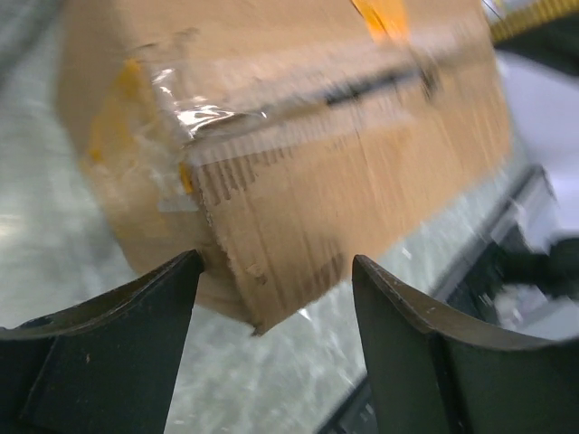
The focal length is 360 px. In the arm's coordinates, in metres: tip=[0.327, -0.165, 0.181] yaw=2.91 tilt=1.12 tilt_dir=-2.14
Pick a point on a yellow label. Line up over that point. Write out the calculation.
Yellow label: at (384, 15)
Going straight down, the gripper lands at: (274, 261)
Gap right in the picture ≈ 0.056 m
Gap up in the picture ≈ 0.129 m
Picture right, in the arm's axes = (cos(yaw), sin(yaw)) = (cos(2.91), sin(2.91)) = (-0.973, 0.230)
Picture up, in the arm's axes = (-sin(yaw), cos(yaw)) = (-0.230, -0.973)
Move = gap right · picture right + gap up · picture up = 0.056 · (-0.973, 0.230) + 0.129 · (-0.230, -0.973) = (-0.084, -0.113) m
Target = tip + move = (0.327, -0.165) + (-0.084, -0.113) = (0.243, -0.278) m
Length of the move = √((-0.084)² + (-0.113)²) = 0.141 m
Already lined up (within 0.02 m)? 0.141 ≥ 0.02, so no
